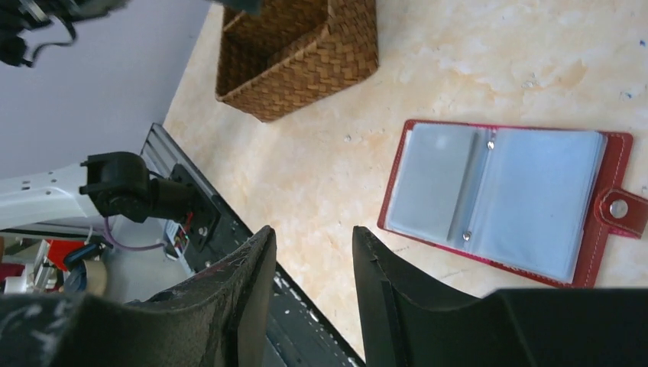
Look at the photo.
The red card holder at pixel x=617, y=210 or the wicker basket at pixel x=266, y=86 — which is the hand nearer to?
(a) the wicker basket
(b) the red card holder
Answer: (b) the red card holder
